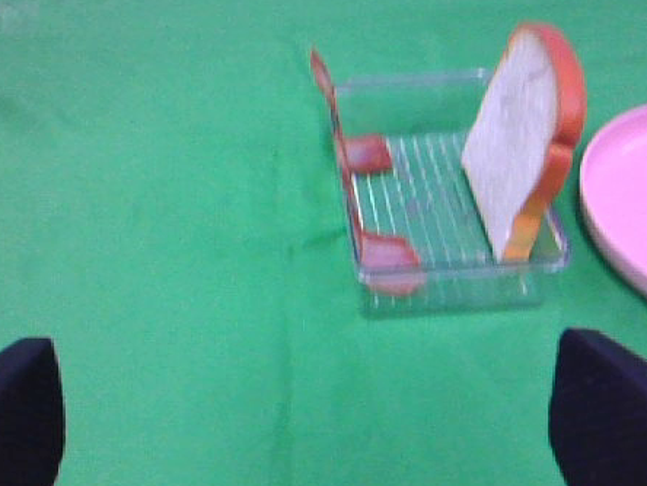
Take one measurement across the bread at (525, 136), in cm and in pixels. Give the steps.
True size ≈ 14.1 cm
Edge pixels: (486, 232), (565, 39)
Size in the image = √((565 - 486)² + (232 - 39)²) = 209 px
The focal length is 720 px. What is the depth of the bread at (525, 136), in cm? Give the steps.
Distance from the camera = focal length × true size / size in the image = 720 × 14.1 / 209 = 48.6 cm
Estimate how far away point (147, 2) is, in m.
0.743
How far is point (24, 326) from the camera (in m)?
0.464
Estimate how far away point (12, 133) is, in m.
0.599
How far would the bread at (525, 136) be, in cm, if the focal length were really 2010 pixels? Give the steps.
Distance from the camera = focal length × true size / size in the image = 2010 × 14.1 / 209 = 135.6 cm
